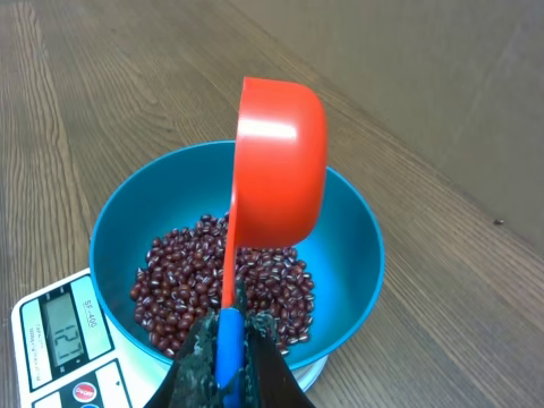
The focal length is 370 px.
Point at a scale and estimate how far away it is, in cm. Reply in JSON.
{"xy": [83, 368], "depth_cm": 24.0}
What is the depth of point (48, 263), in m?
0.318
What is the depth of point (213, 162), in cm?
27.9
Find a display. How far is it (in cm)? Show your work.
Pixel: (64, 333)
Opposite edges: (47, 333), (78, 326)
Span in the image = sqrt((78 - 47)^2 + (333 - 326)^2) = 32 px
Real span ≈ 2.3 cm
Depth = focal length * real span / span in the image = 370 * 2.3 / 32 = 26.6 cm
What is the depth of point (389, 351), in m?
0.275
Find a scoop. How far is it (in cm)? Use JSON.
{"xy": [280, 156], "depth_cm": 10.9}
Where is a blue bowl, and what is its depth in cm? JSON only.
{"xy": [177, 190], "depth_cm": 27.8}
